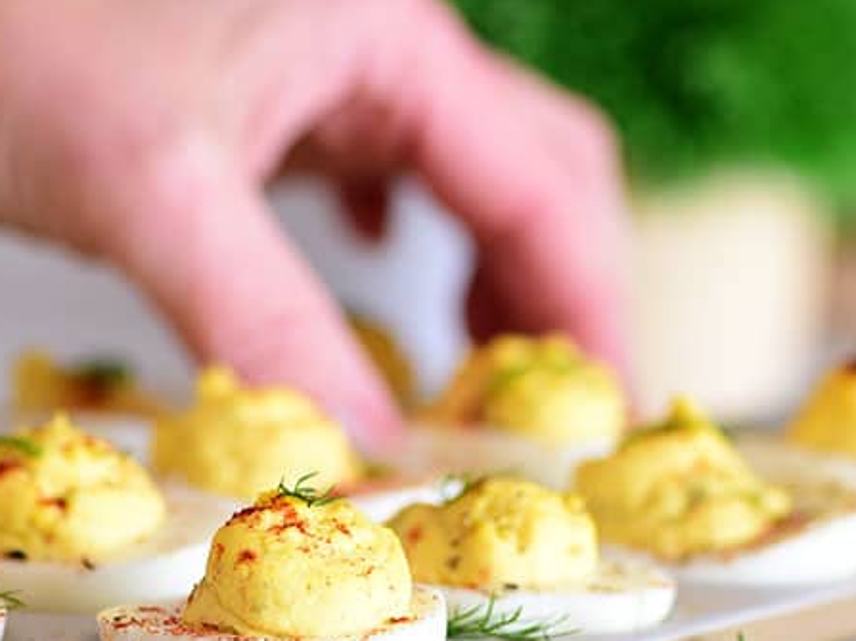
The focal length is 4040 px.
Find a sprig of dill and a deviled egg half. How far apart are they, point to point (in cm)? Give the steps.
Sprig of dill: pixel (508, 626), depth: about 68.0 cm
Deviled egg half: pixel (290, 609), depth: about 63.7 cm
Difference in the image plane: about 3.4 cm
Depth difference = 68.0 - 63.7 = 4.3 cm
Total distance = sqrt(difference in the image plane^2 + depth difference^2) = sqrt(3.4^2 + 4.3^2) = 5.5 cm
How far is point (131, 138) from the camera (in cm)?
93.8
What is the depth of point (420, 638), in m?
0.64
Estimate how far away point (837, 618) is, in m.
0.72
